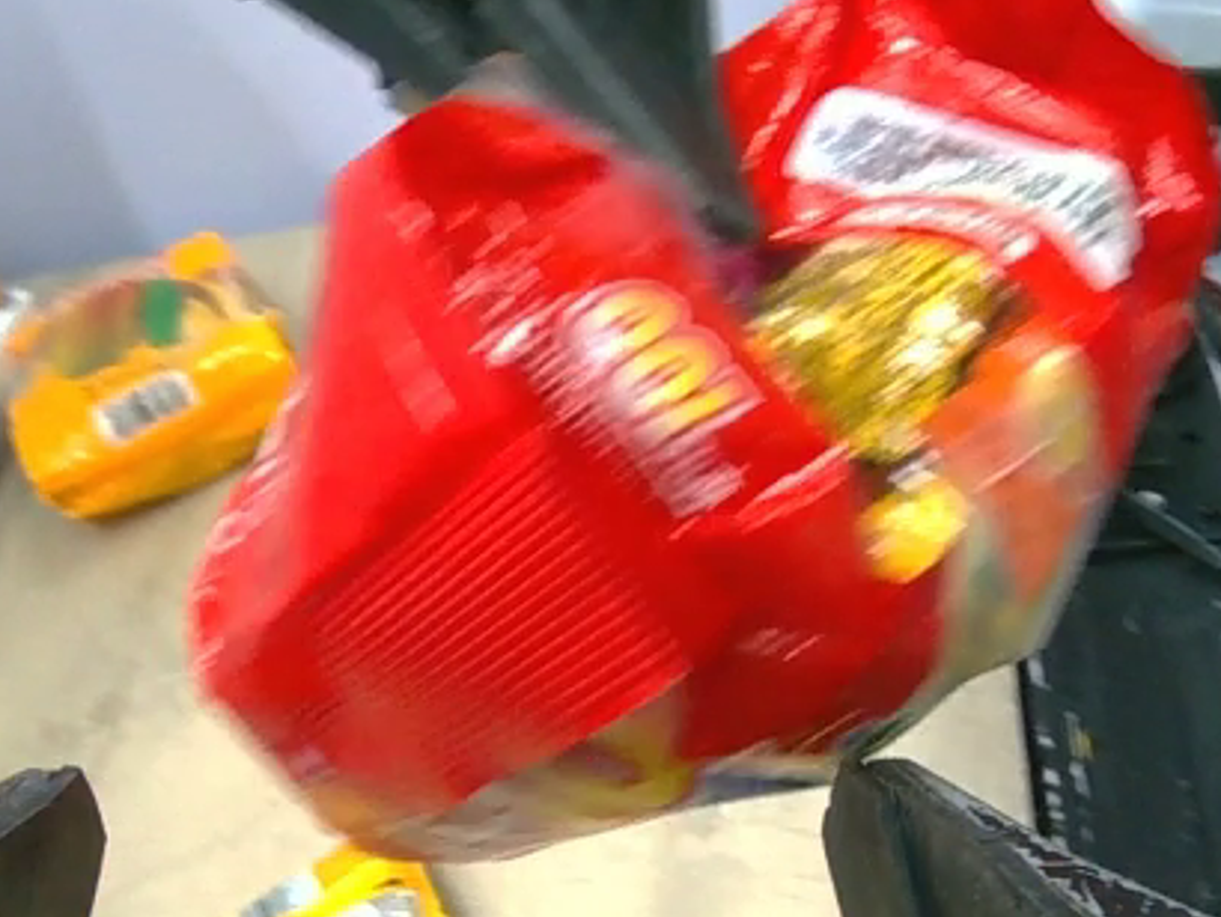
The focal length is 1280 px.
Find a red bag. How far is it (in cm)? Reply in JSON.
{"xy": [555, 602], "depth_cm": 11.9}
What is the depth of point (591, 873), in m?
0.427
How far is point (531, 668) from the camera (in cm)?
12.3
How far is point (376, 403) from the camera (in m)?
0.123
